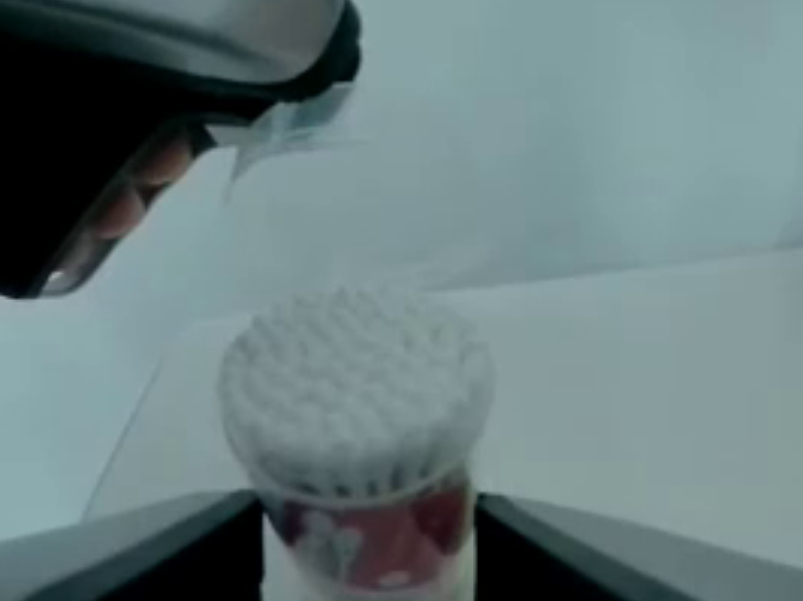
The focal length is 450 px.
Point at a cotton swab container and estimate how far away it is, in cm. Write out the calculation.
Position in the image: (357, 397)
Opposite edges: (239, 456), (469, 456)
Span in the image = 469 − 239 = 230 px
Actual span ≈ 4.3 cm
Distance from the camera = focal length × actual span / span in the image = 450 × 4.3 / 230 = 8.4 cm
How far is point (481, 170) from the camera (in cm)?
39.9
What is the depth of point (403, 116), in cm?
37.3
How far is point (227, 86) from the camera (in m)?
0.06
